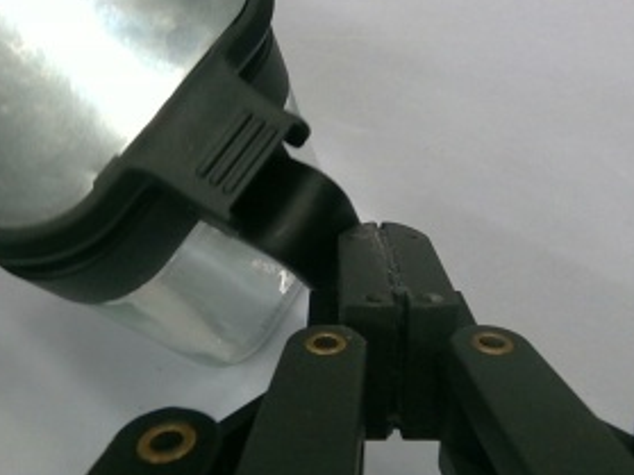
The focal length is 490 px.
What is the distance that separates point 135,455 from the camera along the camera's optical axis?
5.4 centimetres

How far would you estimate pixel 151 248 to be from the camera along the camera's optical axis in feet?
0.308

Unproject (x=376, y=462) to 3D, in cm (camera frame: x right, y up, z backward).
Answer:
(1.6, -6.1, -13.3)

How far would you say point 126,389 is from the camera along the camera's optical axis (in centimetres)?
16.2

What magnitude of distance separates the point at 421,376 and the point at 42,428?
0.143 m

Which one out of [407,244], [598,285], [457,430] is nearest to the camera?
[457,430]

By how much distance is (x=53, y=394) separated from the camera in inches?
6.65

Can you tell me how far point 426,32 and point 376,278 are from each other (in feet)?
0.481

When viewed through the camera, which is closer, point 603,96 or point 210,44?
point 210,44

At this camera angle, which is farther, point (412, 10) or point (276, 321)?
point (412, 10)

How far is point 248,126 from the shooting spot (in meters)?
0.083

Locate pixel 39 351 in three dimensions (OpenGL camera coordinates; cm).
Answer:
(-9.8, -4.0, -17.8)

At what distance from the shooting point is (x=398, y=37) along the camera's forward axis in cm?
19.8

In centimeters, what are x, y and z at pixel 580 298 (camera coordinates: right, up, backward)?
(7.5, -1.7, -13.6)

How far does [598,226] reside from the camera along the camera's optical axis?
14.3 centimetres

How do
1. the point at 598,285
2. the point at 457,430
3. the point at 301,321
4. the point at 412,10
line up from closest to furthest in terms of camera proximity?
the point at 457,430 < the point at 598,285 < the point at 301,321 < the point at 412,10

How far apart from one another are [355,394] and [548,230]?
0.110 metres

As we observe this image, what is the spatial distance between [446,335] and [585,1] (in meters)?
0.167

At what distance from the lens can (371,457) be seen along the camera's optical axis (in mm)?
133

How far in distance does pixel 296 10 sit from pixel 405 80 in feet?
0.226

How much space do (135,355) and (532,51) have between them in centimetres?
17.7

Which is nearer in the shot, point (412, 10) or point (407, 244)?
point (407, 244)

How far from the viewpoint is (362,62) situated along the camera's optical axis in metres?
0.197
